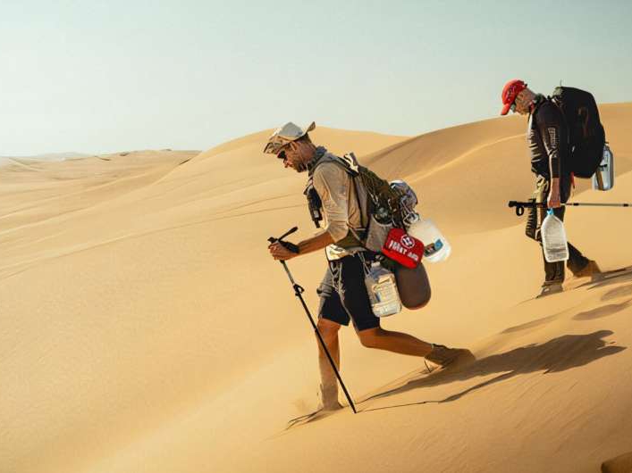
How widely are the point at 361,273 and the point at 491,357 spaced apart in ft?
3.19

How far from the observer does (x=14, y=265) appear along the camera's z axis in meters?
12.3

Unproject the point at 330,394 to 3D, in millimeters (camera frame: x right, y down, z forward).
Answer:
(91, 1002, 4589)

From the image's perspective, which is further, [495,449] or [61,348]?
[61,348]

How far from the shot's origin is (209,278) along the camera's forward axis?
957 centimetres

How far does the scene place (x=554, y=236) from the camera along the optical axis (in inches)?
217

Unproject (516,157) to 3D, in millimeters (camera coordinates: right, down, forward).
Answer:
(4161, -1644, 15020)

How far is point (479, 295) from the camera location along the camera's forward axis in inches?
266

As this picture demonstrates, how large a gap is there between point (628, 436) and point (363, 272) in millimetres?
1720

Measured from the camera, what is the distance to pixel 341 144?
31125 millimetres

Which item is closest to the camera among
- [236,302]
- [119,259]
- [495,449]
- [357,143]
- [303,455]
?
[495,449]

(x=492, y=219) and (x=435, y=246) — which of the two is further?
(x=492, y=219)

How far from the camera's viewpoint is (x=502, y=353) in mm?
4353

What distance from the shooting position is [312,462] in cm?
366

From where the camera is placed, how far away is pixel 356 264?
13.8 feet

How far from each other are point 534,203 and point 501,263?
189cm

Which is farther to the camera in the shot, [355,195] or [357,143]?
[357,143]

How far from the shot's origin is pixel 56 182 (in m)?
45.6

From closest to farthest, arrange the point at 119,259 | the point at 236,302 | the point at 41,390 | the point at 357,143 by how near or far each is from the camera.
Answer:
1. the point at 41,390
2. the point at 236,302
3. the point at 119,259
4. the point at 357,143

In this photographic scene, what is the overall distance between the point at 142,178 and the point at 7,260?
25498 mm

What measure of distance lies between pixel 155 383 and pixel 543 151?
165 inches

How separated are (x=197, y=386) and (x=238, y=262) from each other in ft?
10.9

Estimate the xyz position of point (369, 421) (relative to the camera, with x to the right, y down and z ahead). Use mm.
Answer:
(290, 1004, 3929)
